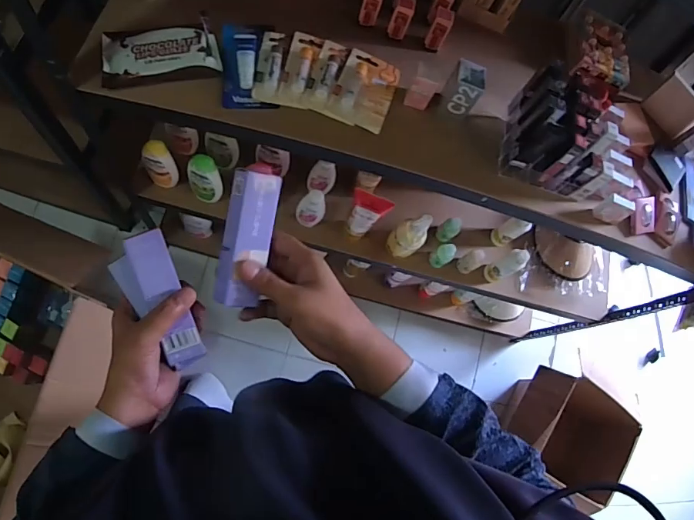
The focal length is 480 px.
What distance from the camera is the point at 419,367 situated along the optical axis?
1.304 ft

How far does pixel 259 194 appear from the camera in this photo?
36.9 centimetres

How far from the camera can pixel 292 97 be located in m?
0.573

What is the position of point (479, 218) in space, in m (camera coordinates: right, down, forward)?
(0.296, -0.084, 1.019)

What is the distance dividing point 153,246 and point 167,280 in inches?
1.20

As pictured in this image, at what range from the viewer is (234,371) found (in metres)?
1.297

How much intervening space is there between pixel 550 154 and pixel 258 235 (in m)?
0.386

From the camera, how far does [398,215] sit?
97.3 centimetres

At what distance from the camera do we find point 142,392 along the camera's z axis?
35.0cm

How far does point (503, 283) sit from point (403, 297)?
40.3cm

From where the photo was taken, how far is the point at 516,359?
1484 mm

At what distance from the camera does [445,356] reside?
4.776 feet

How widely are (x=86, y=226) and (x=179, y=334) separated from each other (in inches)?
45.70

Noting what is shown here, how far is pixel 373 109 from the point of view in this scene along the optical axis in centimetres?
59.5

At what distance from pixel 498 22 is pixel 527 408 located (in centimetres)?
96.8

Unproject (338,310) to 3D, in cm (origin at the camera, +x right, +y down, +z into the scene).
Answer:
(-0.6, 4.0, 37.4)

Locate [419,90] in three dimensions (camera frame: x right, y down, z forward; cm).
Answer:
(9.8, -20.9, 56.8)
